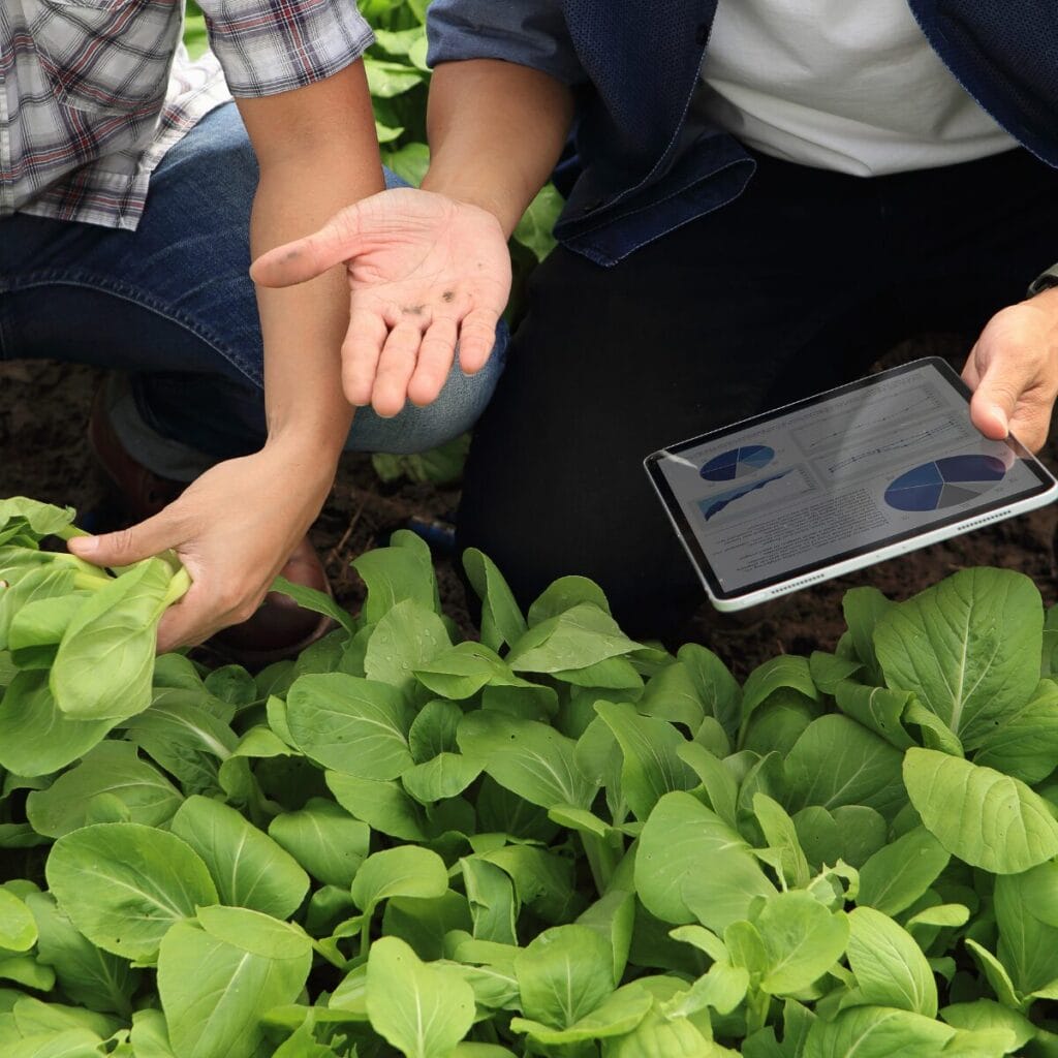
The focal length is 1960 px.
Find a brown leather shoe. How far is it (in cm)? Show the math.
Location: (272, 613)
Edges: (88, 423), (304, 649)
Size in the image = sqrt((304 - 88)**2 + (649 - 423)**2) = 313 px
Actual size ~ 22.5 cm
Distance from the camera = focal length * actual size / size in the image = 1960 * 22.5 / 313 = 140.9 cm
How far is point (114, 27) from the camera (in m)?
1.207
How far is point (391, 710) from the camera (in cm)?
108.8
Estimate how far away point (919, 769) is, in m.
1.003
